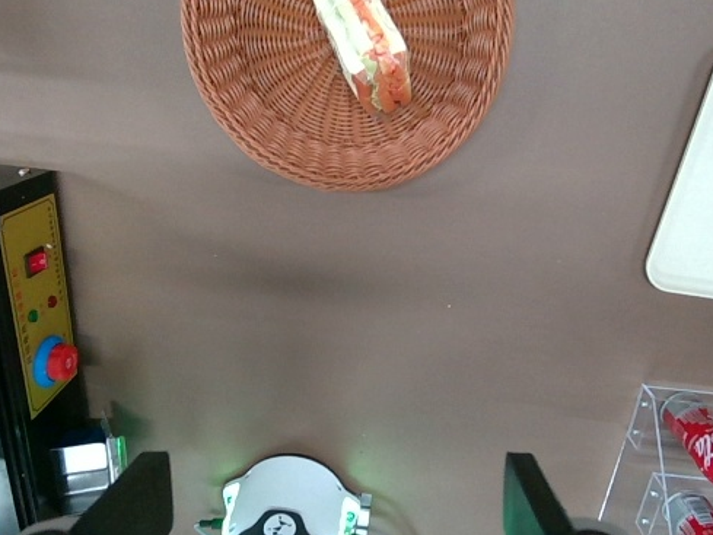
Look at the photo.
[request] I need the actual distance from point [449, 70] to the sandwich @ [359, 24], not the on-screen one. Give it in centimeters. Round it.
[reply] 13 cm
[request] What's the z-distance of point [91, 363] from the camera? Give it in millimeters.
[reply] 720 mm
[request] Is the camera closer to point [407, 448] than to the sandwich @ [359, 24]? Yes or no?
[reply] no
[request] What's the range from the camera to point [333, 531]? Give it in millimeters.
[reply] 695 mm
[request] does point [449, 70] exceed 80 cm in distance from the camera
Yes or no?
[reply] no
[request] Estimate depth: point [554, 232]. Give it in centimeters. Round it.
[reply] 61 cm
